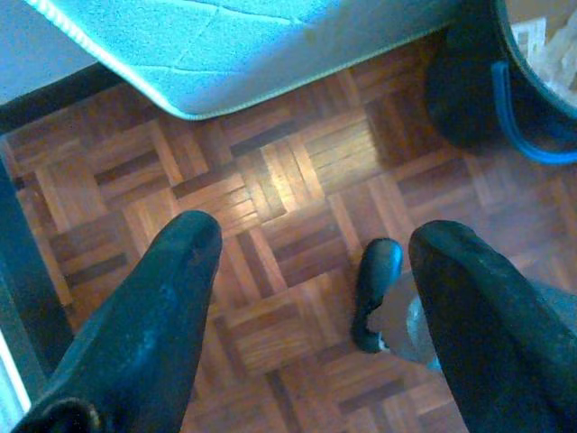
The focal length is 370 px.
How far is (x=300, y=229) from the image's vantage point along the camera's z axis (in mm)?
646

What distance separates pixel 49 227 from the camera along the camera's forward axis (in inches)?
26.54

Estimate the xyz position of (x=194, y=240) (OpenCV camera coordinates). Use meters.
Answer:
(-0.022, 0.005, 0.082)

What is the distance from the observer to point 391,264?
2.038 feet

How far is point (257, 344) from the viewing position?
654 millimetres

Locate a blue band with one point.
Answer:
(502, 97)

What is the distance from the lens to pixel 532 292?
65mm

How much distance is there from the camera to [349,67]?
0.634 metres

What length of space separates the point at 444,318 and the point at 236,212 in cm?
58.6

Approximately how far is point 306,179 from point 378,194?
0.127 m

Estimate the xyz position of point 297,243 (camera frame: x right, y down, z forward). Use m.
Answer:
(0.008, 0.047, 0.647)

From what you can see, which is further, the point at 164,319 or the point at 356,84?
the point at 356,84

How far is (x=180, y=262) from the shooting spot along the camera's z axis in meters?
0.072

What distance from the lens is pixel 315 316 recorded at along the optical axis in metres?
0.648

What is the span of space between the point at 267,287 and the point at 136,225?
0.264 meters

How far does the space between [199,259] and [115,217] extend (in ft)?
2.167

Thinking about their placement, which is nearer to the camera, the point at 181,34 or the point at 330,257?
the point at 181,34

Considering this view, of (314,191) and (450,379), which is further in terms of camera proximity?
(314,191)
